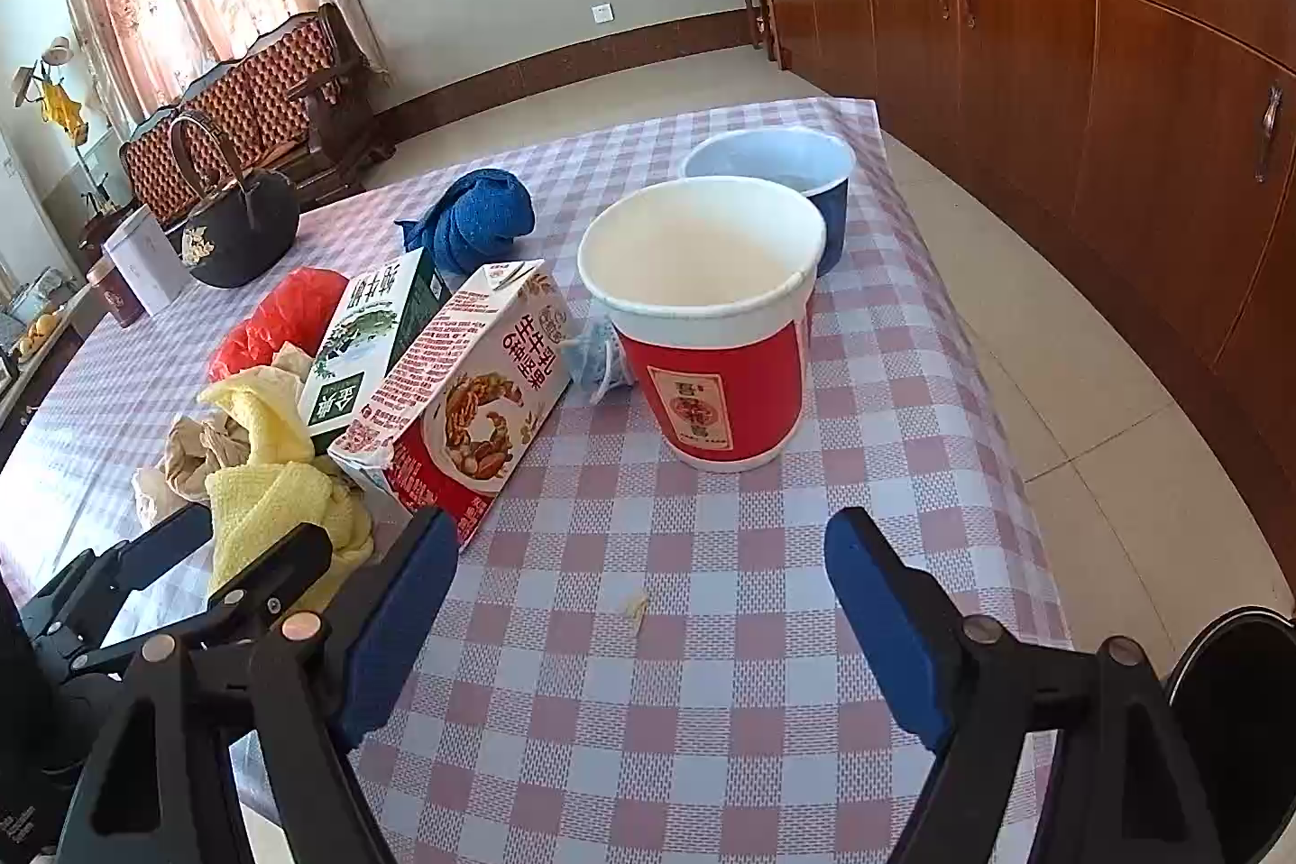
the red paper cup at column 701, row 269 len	9.1 cm
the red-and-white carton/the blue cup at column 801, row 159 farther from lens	the blue cup
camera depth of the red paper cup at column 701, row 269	17.2 cm
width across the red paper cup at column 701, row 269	5.5 cm
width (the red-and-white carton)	6.0 cm
